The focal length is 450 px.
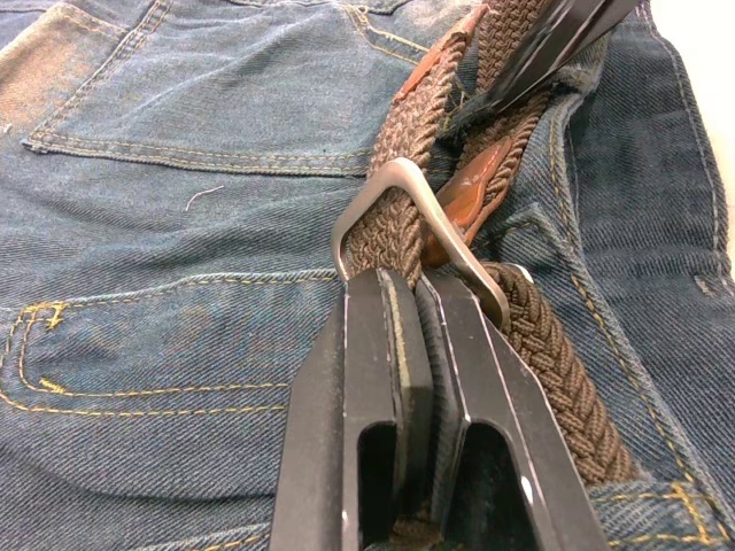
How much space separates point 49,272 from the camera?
0.156 metres

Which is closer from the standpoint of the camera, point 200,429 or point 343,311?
point 343,311

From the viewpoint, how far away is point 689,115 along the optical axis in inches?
6.33

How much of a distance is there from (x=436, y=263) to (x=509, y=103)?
6.4cm

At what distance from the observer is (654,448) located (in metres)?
0.085

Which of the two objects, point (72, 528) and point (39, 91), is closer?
point (72, 528)

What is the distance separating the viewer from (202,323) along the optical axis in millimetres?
126

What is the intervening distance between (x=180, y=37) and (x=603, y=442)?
313 millimetres

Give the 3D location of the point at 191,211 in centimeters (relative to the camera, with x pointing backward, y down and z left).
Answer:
(-17.0, -2.2, 6.4)

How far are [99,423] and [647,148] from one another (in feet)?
0.608

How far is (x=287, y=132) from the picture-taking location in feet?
0.657

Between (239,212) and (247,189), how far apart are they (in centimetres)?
1.5

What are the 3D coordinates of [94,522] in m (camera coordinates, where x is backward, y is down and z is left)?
(-0.103, 0.057, 0.061)

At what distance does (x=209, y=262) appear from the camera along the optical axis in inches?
5.64

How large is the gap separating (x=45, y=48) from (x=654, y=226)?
1.055ft

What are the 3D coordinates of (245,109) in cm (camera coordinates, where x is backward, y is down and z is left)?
(-21.8, -7.7, 5.7)

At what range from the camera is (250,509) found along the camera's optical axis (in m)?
0.099

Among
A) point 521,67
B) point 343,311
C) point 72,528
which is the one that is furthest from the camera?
point 521,67

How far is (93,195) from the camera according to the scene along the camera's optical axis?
18.9 cm

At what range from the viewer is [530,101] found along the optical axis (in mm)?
130

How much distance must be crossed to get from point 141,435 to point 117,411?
0.011 m

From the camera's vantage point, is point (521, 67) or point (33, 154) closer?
point (521, 67)

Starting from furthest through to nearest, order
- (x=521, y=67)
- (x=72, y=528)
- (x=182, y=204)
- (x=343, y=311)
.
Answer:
(x=182, y=204)
(x=521, y=67)
(x=72, y=528)
(x=343, y=311)
